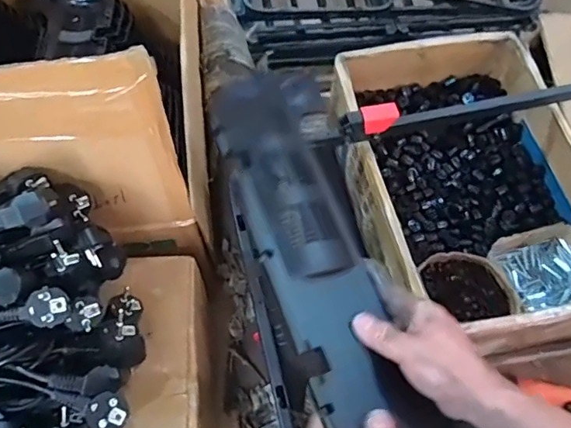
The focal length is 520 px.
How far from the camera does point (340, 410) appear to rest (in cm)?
46.3

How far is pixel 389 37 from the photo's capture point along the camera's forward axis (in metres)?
1.69

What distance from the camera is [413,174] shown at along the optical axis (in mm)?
936

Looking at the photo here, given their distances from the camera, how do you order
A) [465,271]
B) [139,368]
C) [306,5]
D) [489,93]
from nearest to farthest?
1. [139,368]
2. [465,271]
3. [489,93]
4. [306,5]

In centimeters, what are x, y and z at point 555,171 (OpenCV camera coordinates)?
(44.6, -7.0, 86.1)

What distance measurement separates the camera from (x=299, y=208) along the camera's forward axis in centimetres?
58.6

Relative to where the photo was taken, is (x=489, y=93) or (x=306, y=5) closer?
(x=489, y=93)

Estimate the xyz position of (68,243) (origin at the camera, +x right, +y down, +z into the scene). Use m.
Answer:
(-0.212, 0.029, 0.500)

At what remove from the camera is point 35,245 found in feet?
1.55

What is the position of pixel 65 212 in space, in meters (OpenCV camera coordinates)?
(-0.220, -0.002, 0.513)

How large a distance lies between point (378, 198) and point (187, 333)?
356mm

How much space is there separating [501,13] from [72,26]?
137.3 centimetres

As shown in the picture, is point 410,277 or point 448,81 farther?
point 448,81

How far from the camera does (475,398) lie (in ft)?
1.46

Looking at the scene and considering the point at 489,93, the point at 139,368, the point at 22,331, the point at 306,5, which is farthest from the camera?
the point at 306,5

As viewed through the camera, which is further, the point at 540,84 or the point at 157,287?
the point at 540,84

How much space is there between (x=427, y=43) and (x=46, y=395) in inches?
32.23

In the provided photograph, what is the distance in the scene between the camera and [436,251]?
2.834 feet

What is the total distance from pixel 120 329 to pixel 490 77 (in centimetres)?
84.1

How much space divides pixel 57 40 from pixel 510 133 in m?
0.81

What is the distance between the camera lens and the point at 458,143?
96.6 centimetres

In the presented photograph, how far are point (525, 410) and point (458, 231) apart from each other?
49.9 cm

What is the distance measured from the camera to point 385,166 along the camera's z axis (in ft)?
3.06
